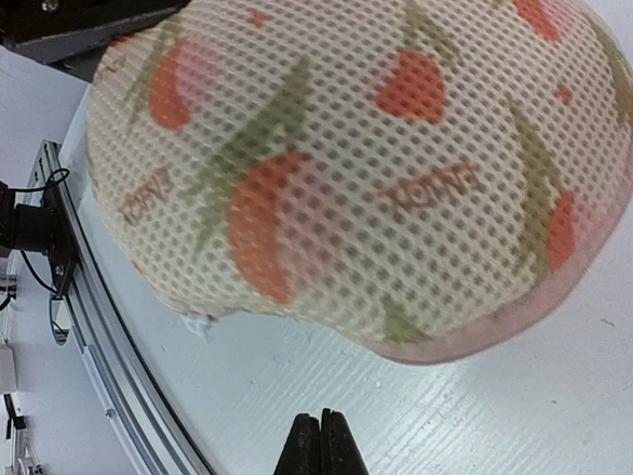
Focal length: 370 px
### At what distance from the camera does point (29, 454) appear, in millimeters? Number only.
513

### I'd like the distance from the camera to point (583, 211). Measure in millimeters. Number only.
68

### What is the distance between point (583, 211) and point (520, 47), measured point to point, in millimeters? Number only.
44

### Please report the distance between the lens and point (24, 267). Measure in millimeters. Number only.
548

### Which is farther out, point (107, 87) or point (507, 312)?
point (107, 87)

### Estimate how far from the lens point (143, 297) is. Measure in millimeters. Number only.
312

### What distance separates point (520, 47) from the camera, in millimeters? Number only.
77

